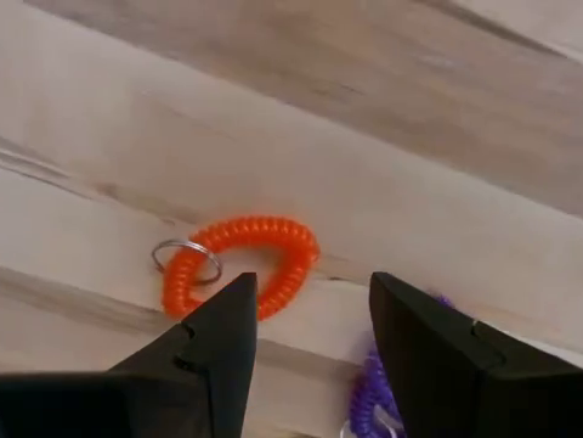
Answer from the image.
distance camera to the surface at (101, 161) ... 12.8 centimeters
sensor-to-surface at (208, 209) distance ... 13.7 centimeters
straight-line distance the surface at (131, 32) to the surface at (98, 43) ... 1.1 centimeters
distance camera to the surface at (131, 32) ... 11.5 centimeters
